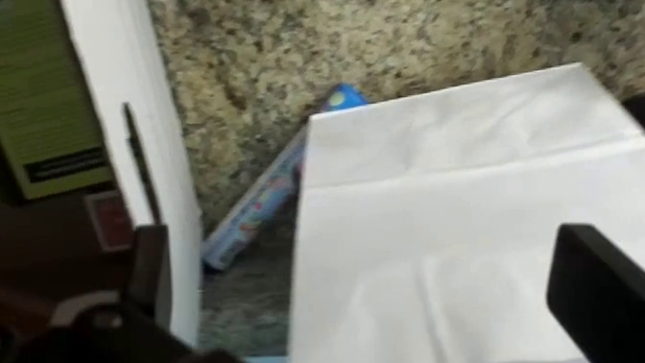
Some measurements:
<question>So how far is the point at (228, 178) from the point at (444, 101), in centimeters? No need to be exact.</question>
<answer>22 centimeters</answer>
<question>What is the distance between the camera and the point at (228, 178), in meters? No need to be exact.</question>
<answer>0.69 meters</answer>
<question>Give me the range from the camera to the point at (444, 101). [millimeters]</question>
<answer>609 millimeters</answer>
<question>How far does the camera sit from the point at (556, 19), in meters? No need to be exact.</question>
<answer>0.67 meters</answer>
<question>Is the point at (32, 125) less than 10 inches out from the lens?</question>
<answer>no</answer>
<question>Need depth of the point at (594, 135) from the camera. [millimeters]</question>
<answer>503 millimeters</answer>
